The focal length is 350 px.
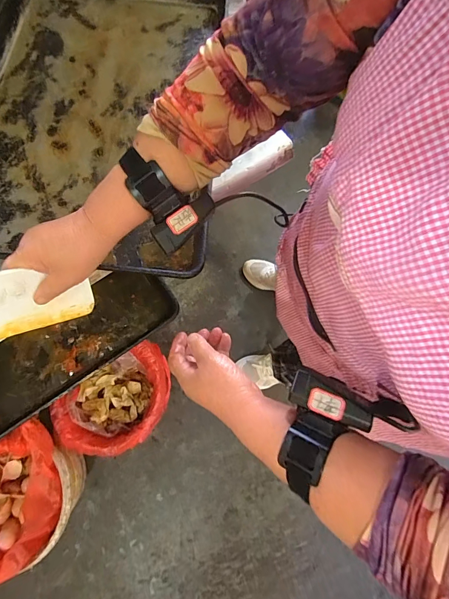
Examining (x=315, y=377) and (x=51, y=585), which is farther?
(x=51, y=585)

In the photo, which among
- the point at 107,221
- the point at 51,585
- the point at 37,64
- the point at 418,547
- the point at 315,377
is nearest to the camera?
the point at 418,547

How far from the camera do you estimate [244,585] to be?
1080 mm

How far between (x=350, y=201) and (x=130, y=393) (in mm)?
866

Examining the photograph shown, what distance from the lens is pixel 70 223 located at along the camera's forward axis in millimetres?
316

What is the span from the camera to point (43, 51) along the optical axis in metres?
0.546

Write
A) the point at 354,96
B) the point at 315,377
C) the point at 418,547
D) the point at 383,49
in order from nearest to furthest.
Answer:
the point at 383,49 → the point at 354,96 → the point at 418,547 → the point at 315,377

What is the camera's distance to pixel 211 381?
0.373 metres

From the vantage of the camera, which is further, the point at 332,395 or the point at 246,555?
the point at 246,555

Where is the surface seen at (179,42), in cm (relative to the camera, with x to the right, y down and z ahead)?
(-8.8, -49.4, 59.8)

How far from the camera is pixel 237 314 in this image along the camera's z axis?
1.250m

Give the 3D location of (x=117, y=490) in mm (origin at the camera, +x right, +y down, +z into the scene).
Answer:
(-327, 548, 1075)

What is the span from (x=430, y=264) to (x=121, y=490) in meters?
1.134

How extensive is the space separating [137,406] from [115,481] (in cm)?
28.3

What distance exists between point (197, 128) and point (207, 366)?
0.237m

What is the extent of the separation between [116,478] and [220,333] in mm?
853

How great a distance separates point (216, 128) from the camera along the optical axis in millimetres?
286

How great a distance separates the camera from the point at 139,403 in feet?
3.182

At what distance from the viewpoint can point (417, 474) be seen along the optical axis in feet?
0.987

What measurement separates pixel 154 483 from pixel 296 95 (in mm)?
1118

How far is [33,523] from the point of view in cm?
77.8

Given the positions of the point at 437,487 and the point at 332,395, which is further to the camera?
the point at 332,395

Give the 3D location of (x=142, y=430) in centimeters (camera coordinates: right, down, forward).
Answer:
(-21.1, 30.8, 87.7)
